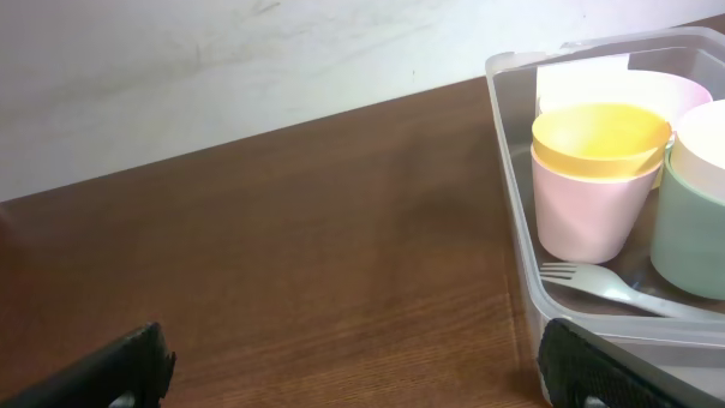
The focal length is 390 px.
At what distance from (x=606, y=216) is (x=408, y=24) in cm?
40.7

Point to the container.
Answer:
[516, 203]

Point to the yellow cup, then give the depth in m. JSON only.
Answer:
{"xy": [599, 129], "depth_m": 0.267}

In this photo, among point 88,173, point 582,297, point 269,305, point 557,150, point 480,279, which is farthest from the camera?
point 88,173

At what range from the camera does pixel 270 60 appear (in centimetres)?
55.1

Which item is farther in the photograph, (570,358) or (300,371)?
(300,371)

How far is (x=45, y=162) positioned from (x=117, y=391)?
69.1 centimetres

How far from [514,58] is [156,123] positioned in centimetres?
50.1

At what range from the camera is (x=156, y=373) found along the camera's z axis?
89 millimetres

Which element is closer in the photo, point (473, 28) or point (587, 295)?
point (587, 295)

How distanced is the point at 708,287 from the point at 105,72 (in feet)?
2.239

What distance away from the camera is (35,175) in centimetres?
60.5

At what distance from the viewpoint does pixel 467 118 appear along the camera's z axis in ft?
1.673

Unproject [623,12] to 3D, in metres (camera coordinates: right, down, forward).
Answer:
(0.386, -0.284, 0.573)

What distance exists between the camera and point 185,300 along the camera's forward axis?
355 millimetres

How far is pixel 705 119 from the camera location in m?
0.217

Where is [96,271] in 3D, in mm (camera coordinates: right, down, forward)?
(-290, 74, 419)

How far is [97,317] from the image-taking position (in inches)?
14.23

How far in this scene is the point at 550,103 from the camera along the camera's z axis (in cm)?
40.0
